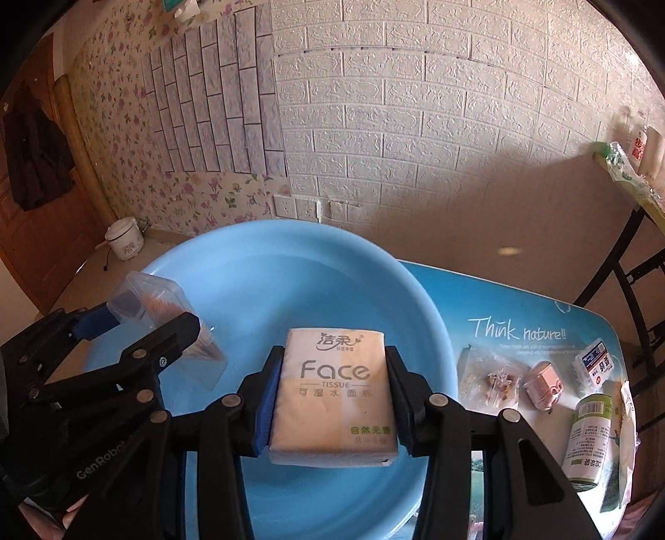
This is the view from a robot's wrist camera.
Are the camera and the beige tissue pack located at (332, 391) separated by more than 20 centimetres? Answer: no
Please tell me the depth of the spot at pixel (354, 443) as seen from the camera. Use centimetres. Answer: Estimated at 7.6 centimetres.
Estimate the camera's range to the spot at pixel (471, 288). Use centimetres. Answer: Approximately 28.3 centimetres.
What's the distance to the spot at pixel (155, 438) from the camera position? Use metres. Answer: 0.050 metres, roughly.
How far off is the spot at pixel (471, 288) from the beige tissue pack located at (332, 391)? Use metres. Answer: I'd say 0.260 metres.
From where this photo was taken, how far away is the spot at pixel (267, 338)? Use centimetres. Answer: Approximately 24.1 centimetres.
